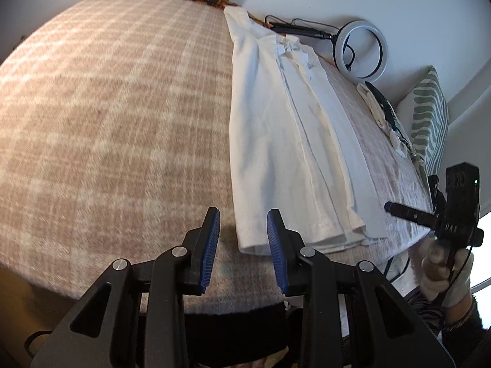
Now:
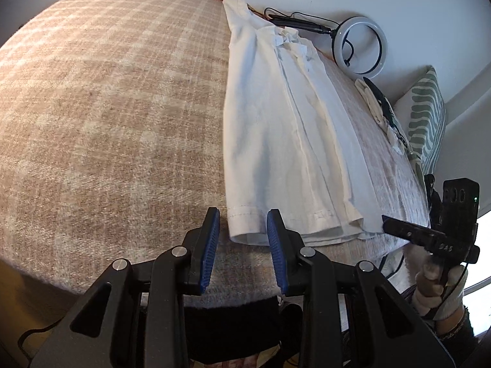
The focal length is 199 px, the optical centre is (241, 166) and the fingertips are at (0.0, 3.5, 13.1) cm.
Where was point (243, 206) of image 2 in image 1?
[251, 219]
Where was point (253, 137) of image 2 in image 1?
[258, 150]
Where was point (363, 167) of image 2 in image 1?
[366, 173]
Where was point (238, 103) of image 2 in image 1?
[242, 117]
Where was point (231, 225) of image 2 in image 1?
[240, 237]
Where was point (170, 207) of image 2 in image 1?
[182, 222]
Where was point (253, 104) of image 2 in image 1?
[258, 117]
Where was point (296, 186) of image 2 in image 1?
[300, 197]
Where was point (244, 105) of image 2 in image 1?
[248, 118]
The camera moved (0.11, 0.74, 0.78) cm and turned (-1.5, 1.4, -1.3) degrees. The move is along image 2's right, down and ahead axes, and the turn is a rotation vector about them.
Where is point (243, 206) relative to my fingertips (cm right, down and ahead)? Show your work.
In image 1: (251, 219)
Lens distortion: small
With the camera's turn undone = (251, 219) rotated by (1.5, -1.4, 1.3) degrees = (245, 214)
Disparity in y = 214 - 206 = 8 px, too small to triangulate
Depth ~ 12.7 cm
Right of the camera = (x - centre x) * depth / focal length = (243 - 241) * 12.7 / 199 = 0.1 cm
Down from the camera = (y - centre y) * depth / focal length = (206 - 166) * 12.7 / 199 = 2.6 cm
Offset = (right, down, depth) - fingertips = (0.1, 2.6, 12.7) - (0.0, 3.5, 13.1) = (0.1, -0.9, -0.4) cm
Between the fingers? yes
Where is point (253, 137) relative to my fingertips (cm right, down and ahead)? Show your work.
In image 1: (258, 150)
Lens distortion: small
With the camera's turn undone = (258, 150) rotated by (1.5, -1.4, 1.3) degrees = (254, 145)
Disparity in y = 145 - 137 = 8 px, too small to triangulate
Depth ~ 17.2 cm
Right of the camera = (x - centre x) * depth / focal length = (253 - 241) * 17.2 / 199 = 1.0 cm
Down from the camera = (y - centre y) * depth / focal length = (137 - 166) * 17.2 / 199 = -2.5 cm
Offset = (right, down, depth) - fingertips = (1.0, -2.5, 17.2) - (0.0, 3.5, 13.1) = (1.0, -6.0, 4.1) cm
Between the fingers? no
